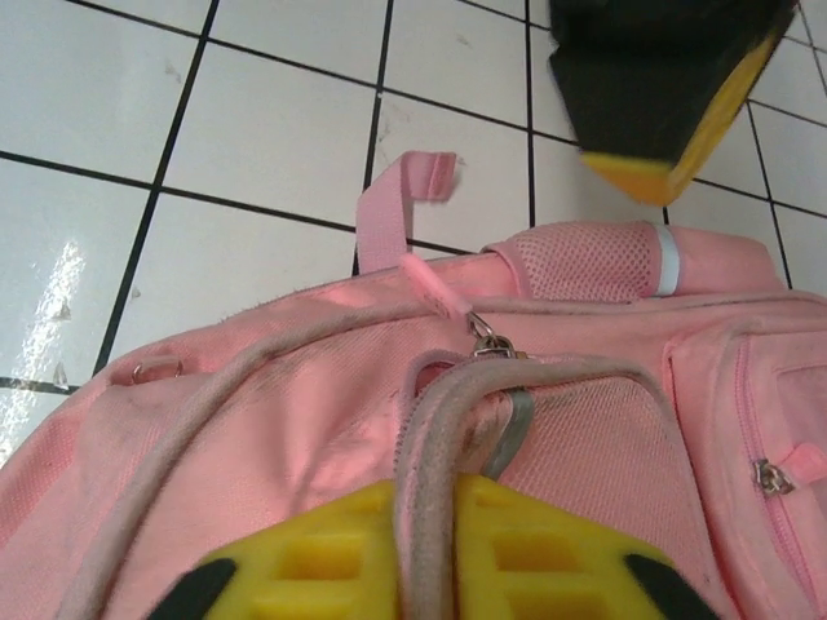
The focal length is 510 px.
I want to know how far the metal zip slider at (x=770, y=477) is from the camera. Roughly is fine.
about 19 cm

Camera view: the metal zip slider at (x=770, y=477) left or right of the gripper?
right

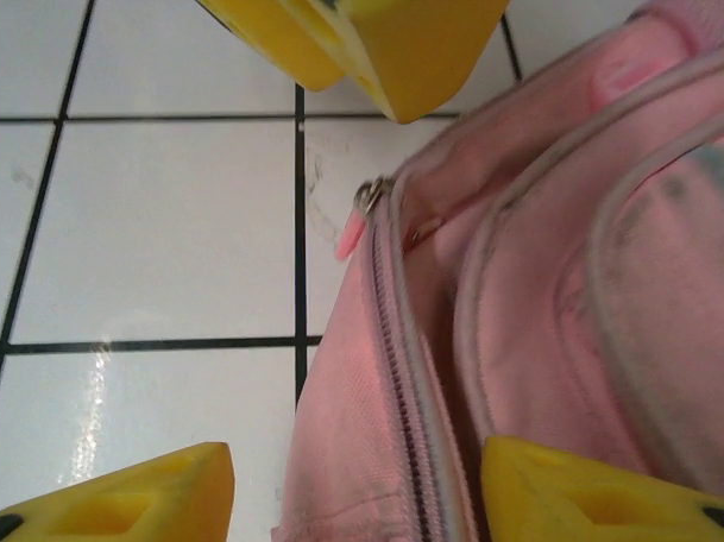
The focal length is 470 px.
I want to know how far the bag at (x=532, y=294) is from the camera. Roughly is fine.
about 11 cm

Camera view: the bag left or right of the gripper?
right

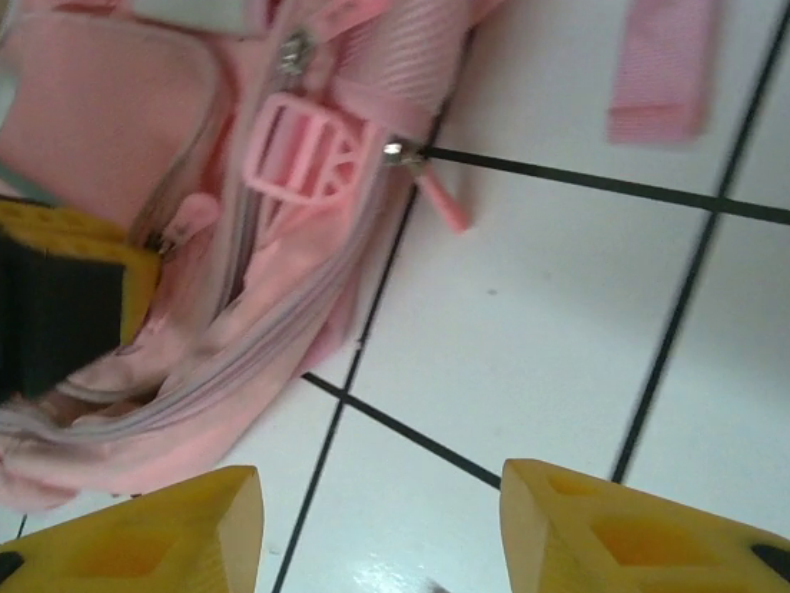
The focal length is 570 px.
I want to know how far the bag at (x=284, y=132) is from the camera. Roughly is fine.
about 19 cm

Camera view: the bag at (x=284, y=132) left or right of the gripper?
left

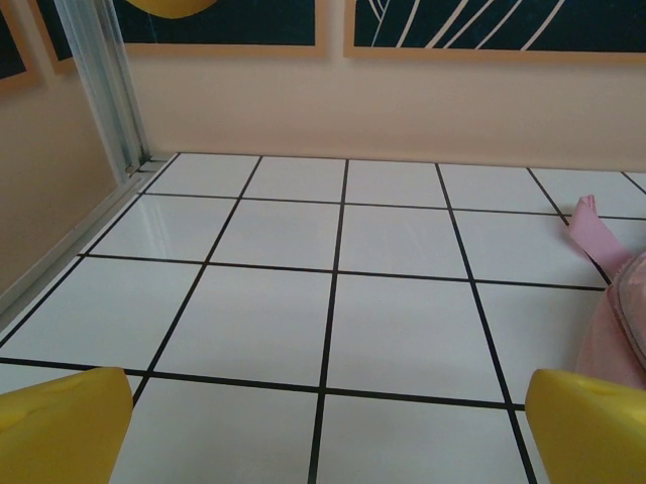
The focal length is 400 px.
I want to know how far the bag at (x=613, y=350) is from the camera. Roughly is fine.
about 19 cm

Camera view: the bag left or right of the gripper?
right

